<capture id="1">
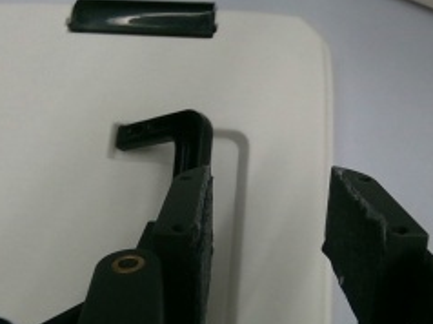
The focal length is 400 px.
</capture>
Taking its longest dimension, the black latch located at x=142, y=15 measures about three inches.
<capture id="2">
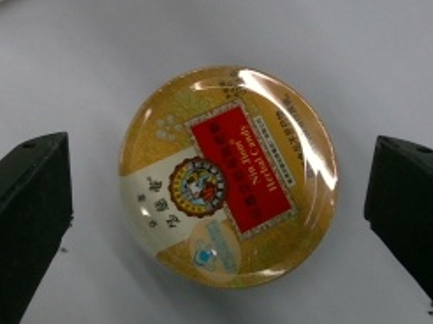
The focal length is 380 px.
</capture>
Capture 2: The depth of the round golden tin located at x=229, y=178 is five inches.
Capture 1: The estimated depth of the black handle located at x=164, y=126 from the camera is six inches.
